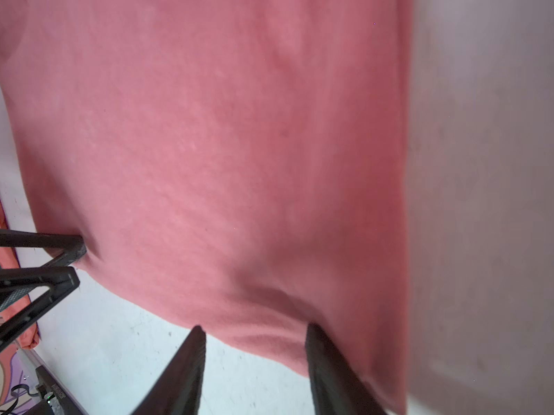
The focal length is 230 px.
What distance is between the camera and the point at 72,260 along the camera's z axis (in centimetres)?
18.5

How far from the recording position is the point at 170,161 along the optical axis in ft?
0.299

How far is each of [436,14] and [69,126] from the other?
0.168 metres

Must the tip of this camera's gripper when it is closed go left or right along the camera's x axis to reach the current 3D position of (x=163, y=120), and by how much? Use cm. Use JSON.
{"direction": "left", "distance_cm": 3.3}

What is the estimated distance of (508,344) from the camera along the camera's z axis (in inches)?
2.82

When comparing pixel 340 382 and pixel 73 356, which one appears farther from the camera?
pixel 73 356

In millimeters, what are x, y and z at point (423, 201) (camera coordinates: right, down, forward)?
(42, -2, 72)

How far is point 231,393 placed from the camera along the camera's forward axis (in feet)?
0.455

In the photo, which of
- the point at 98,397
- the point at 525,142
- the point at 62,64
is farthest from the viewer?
the point at 98,397

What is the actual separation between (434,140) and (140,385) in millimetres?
274

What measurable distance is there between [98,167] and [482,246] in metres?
0.163

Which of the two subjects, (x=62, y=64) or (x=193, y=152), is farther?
(x=62, y=64)

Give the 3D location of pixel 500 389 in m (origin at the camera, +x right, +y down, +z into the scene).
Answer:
(0.065, 0.050, 0.075)

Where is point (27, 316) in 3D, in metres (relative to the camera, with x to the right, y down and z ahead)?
(-0.166, 0.068, 0.139)

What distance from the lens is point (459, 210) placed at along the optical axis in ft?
0.225

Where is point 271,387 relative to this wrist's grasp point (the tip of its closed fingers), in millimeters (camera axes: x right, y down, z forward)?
(7, 37, 27)

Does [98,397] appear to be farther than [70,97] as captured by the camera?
Yes

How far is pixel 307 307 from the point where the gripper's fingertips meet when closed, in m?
0.025

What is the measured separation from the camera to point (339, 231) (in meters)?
0.085

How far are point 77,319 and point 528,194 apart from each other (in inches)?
14.54

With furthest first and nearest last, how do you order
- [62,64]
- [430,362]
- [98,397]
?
[98,397]
[62,64]
[430,362]

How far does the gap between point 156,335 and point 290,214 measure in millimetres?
148

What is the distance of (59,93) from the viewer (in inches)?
4.61

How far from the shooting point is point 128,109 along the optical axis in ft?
0.306

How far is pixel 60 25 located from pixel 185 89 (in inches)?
3.45

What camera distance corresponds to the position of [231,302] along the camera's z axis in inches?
4.56

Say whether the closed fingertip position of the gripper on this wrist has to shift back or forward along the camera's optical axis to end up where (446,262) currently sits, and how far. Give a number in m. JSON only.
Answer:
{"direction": "back", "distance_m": 0.021}
